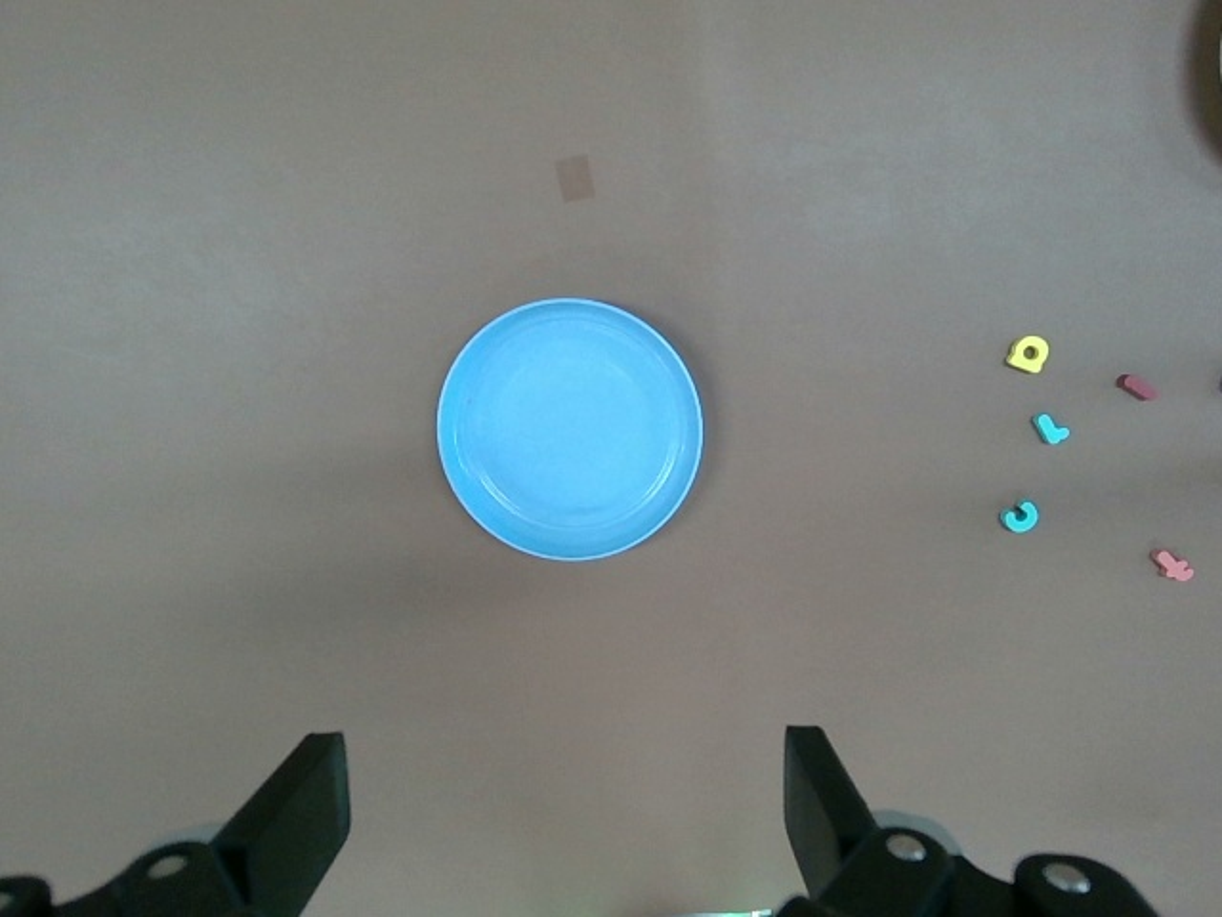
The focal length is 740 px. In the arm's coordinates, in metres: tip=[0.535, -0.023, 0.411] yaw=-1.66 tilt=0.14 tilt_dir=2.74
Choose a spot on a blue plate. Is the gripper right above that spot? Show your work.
Blue plate: pixel (569, 428)
Where the gripper would land: (626, 426)
Gap right in the picture: about -0.043 m
Gap up in the picture: about -0.001 m
Picture right, in the arm's axes = (cos(yaw), sin(yaw)) = (cos(-1.66), sin(-1.66)) = (-0.089, -0.996)
Picture up, in the arm's axes = (-sin(yaw), cos(yaw)) = (0.996, -0.089)
Move = gap right * picture right + gap up * picture up = -0.043 * (-0.089, -0.996) + (-0.001) * (0.996, -0.089) = (0.003, 0.043) m
Goal = tip + move = (0.535, -0.023) + (0.003, 0.043) = (0.538, 0.020) m
Length of the move = sqrt(0.003^2 + 0.043^2) = 0.043 m
Lined up (within 0.02 m)? 0.043 >= 0.02, so no
